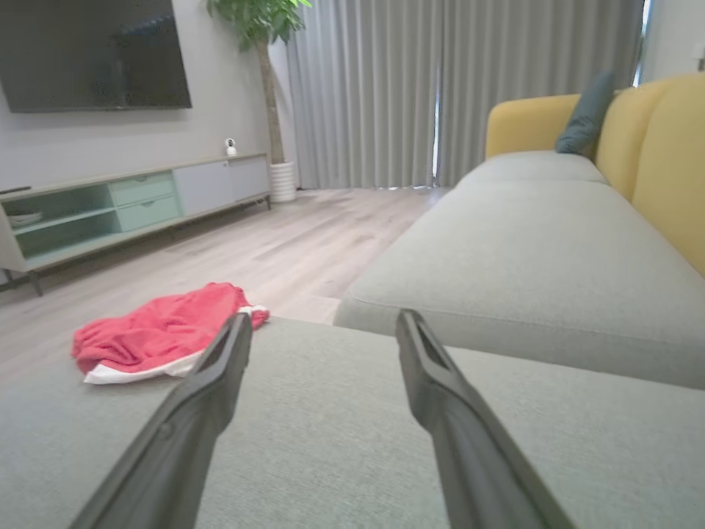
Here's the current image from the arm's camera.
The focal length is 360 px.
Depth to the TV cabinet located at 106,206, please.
6.6ft
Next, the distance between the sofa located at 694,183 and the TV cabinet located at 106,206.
8.0ft
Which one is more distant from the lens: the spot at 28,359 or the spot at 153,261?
the spot at 153,261
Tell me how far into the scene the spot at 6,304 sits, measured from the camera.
5.2ft
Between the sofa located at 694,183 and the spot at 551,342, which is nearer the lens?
the spot at 551,342
